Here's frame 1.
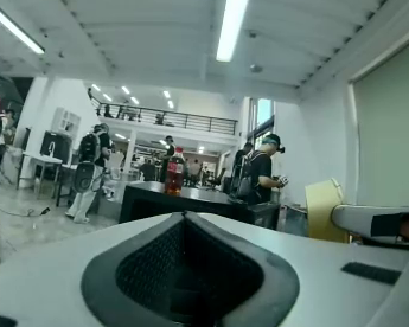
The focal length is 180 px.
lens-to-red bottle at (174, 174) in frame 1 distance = 0.60 m
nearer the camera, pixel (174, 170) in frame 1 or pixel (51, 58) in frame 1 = Pixel (174, 170) in frame 1
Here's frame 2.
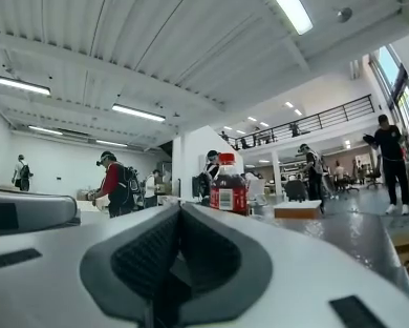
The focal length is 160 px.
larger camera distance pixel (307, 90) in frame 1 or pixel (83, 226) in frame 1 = Pixel (307, 90) in frame 1
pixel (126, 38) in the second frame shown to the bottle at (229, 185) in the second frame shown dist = 2.14 m
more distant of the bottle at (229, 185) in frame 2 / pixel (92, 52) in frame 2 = Pixel (92, 52) in frame 2
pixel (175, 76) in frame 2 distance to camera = 2.26 m
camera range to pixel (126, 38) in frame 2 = 1.38 m
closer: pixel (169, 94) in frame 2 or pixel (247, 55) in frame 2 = Pixel (247, 55) in frame 2
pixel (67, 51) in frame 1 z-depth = 2.26 m
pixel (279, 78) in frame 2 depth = 2.39 m
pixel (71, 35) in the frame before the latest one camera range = 1.73 m
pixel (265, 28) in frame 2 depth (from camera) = 1.45 m
